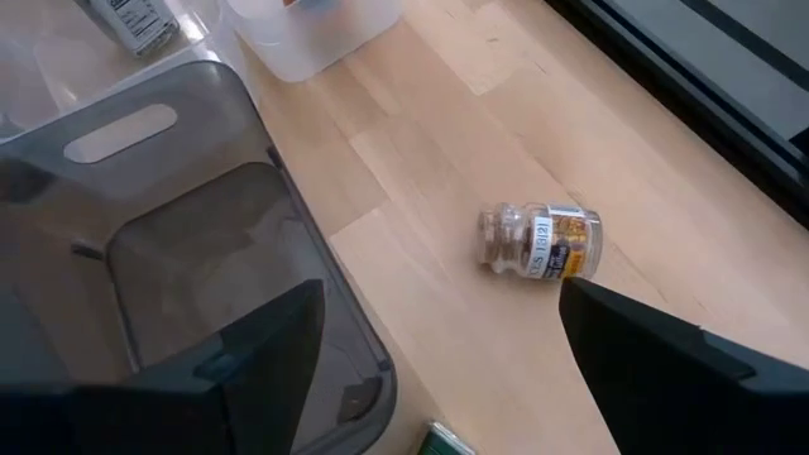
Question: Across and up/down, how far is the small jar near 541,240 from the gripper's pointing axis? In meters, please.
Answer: Move the gripper 0.061 m right and 0.025 m down.

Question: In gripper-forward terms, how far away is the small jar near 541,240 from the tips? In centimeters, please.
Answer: Around 10.0 cm to go.

